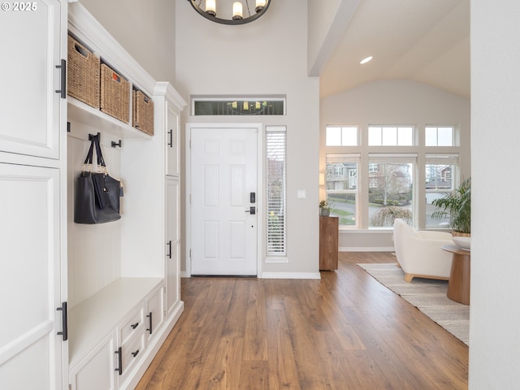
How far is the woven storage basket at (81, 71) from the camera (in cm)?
144.2
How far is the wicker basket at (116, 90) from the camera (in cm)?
175.6
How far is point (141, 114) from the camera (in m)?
2.15
